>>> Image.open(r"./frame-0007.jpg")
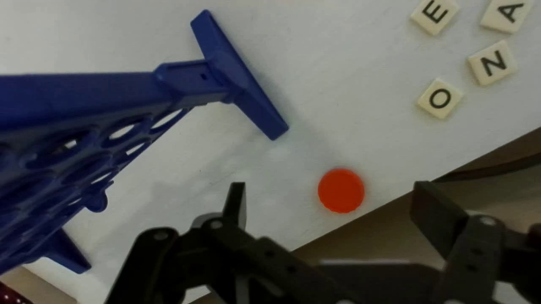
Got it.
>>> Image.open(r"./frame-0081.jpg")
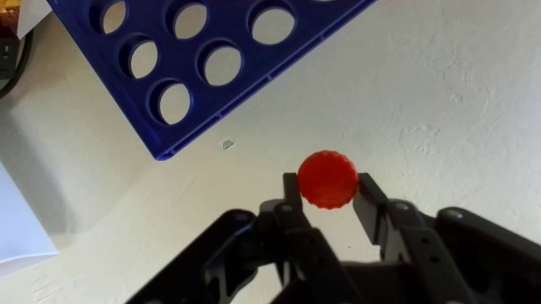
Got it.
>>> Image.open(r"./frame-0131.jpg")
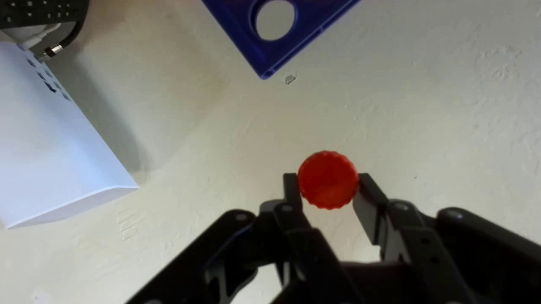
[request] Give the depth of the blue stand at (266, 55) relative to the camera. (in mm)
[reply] 172
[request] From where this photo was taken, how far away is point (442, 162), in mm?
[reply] 341
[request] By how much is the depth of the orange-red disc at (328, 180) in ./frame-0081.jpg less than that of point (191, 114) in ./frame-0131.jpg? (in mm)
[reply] 240
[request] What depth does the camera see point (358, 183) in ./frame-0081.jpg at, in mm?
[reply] 159
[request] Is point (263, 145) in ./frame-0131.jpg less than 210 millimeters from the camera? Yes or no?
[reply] No.
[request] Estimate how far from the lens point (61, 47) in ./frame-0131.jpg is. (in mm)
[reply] 369
